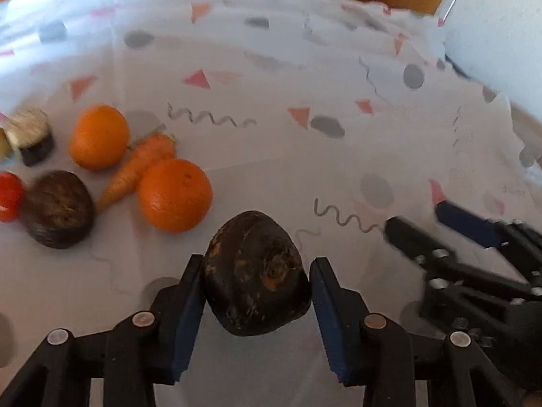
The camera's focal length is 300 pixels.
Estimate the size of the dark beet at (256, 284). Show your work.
True size ≈ 4.5 cm
Endpoints: (225, 222), (278, 328)
Size in pixels = √((278 − 225)² + (328 − 222)²) = 119 px
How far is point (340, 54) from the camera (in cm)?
29.0
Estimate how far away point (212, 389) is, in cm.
11.0
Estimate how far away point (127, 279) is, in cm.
13.2
